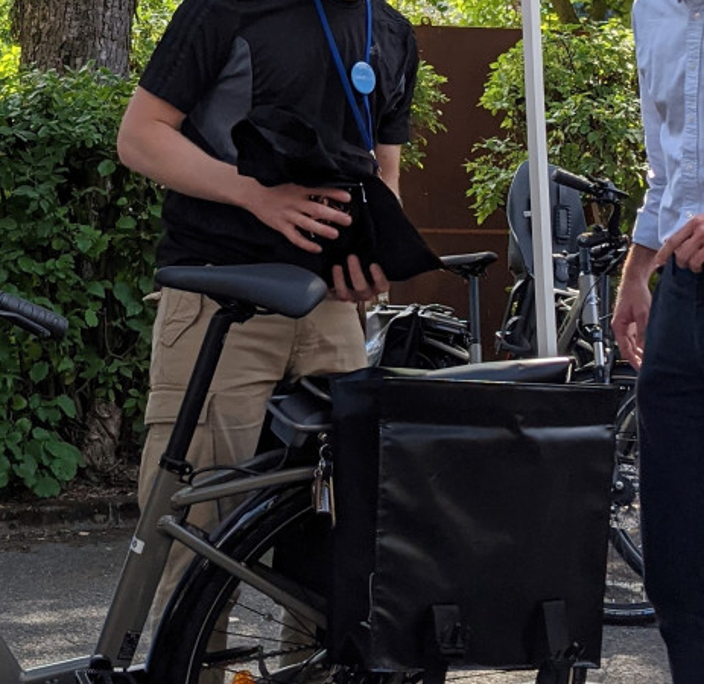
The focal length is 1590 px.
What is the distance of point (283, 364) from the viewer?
10.3 feet

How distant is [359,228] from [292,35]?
0.40 m

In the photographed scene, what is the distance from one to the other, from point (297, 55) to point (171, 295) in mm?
538

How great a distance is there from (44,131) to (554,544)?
4407 millimetres

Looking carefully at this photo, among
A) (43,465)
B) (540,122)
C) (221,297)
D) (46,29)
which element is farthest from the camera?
(46,29)

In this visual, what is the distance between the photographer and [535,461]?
288 cm

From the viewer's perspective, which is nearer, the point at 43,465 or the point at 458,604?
the point at 458,604

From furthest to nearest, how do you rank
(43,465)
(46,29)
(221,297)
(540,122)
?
(46,29) → (43,465) → (540,122) → (221,297)

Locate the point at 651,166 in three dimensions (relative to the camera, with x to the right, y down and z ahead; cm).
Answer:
(64, -38, 340)

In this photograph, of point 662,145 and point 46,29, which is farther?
point 46,29

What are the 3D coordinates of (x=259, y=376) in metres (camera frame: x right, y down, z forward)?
(-0.18, 0.07, 3.11)

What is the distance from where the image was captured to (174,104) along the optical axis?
2979mm

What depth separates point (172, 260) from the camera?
3.14 metres

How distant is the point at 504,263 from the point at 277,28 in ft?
24.4

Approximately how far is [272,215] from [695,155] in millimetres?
859

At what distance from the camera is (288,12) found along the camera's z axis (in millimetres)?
3045

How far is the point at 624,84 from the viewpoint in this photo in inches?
353

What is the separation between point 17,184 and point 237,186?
4.04 meters

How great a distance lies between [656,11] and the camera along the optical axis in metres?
3.27

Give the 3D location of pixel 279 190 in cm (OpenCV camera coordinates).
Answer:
(-14, -28, 295)

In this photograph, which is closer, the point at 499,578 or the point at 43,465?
the point at 499,578

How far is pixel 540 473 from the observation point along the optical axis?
2.88 metres

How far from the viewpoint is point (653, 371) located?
10.7ft
